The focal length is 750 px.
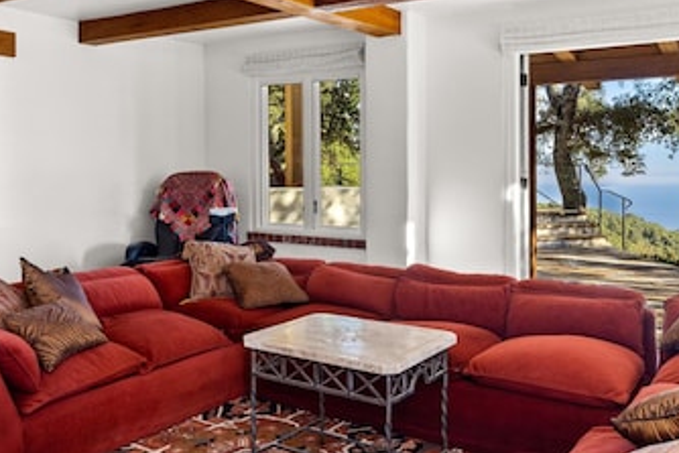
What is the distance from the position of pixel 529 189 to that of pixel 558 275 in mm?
2557

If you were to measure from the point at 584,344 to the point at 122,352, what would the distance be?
2164 mm

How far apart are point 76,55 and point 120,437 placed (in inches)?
150

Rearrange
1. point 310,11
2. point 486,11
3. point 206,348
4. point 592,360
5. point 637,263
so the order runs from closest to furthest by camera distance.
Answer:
point 592,360, point 206,348, point 310,11, point 486,11, point 637,263

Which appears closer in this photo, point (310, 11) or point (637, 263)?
point (310, 11)

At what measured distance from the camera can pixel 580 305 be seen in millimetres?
3917

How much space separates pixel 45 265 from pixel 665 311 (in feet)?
14.6

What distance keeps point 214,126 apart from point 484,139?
107 inches

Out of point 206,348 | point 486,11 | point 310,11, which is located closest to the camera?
point 206,348

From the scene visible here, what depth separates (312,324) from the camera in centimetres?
362

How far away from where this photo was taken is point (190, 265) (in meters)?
4.84

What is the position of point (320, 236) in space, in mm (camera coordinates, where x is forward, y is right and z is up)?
(6808, -183, -97)

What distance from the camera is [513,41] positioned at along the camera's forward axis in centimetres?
580

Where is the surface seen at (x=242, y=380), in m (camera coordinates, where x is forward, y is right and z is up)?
(4.27, -0.56, -0.89)

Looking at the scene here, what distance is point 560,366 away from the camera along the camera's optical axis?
3365mm

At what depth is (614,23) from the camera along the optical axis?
5.42m

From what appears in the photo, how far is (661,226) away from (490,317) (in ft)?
14.0

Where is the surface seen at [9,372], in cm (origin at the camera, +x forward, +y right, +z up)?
(290, -133, -59)

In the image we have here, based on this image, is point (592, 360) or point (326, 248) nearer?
point (592, 360)

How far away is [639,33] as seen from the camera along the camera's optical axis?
5.36 meters

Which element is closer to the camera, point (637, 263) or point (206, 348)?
point (206, 348)

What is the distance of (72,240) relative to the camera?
20.0 feet

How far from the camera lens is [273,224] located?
7099 mm
